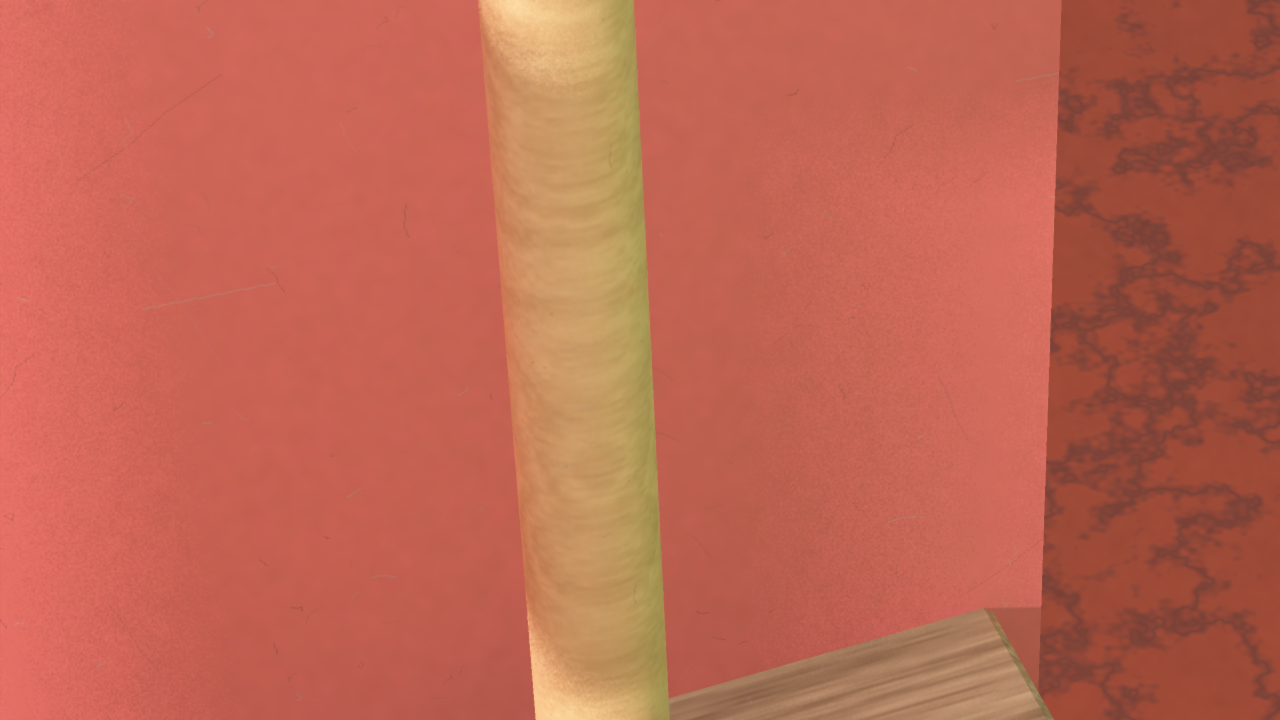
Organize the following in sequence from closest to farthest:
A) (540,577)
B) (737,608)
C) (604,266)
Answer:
(604,266), (540,577), (737,608)

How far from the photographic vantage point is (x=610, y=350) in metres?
0.617

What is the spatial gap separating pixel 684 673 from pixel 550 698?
18.2 centimetres

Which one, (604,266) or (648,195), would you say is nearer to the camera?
(604,266)

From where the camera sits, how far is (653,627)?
0.660 meters

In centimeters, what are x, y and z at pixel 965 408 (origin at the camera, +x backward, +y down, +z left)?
(-82.7, 0.9, -5.9)

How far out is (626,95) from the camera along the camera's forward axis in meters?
0.590

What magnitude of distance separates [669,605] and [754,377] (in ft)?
0.180

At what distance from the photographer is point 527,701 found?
0.839 metres

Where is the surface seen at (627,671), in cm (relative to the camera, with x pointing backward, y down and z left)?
(-66.1, 4.5, 0.2)

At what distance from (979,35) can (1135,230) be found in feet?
4.756

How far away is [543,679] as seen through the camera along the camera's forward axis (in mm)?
667

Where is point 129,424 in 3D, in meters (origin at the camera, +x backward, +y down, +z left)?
(-0.759, 0.011, 0.085)

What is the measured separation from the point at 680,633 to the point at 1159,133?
144.6 cm

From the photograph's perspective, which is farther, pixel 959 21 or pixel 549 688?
pixel 959 21

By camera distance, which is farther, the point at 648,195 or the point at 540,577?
the point at 648,195

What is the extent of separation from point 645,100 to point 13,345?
0.365 feet

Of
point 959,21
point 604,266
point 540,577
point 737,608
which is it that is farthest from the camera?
point 737,608

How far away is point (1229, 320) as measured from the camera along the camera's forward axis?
7.073 ft

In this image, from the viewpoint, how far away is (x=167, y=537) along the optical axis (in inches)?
30.68

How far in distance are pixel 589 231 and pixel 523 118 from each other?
21mm

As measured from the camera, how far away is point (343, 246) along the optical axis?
749 millimetres

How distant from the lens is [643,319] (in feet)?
2.034
